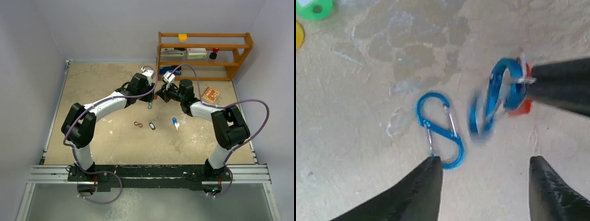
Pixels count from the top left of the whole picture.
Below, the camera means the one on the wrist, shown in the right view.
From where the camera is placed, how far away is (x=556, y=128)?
10.22 inches

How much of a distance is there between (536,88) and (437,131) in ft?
0.409

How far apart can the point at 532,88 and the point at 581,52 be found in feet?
0.491

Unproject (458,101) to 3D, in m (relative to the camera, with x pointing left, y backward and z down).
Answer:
(-0.011, -0.254, -0.006)

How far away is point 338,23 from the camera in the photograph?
247 millimetres

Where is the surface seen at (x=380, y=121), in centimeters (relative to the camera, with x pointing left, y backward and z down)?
(3.9, -25.0, 0.7)

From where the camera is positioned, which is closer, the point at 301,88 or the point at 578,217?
the point at 578,217

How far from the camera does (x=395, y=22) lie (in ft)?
0.821

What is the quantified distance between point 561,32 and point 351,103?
0.152m

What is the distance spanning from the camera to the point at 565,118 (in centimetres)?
26.0

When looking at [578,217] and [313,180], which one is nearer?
[578,217]

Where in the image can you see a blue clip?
(495, 91)

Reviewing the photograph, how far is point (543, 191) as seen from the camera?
10.0 centimetres

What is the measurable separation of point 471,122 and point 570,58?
86 mm

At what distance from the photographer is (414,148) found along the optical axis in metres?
0.252

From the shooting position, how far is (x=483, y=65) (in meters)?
0.255

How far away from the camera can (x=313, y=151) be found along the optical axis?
24.7cm

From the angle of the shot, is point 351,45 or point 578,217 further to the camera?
point 351,45
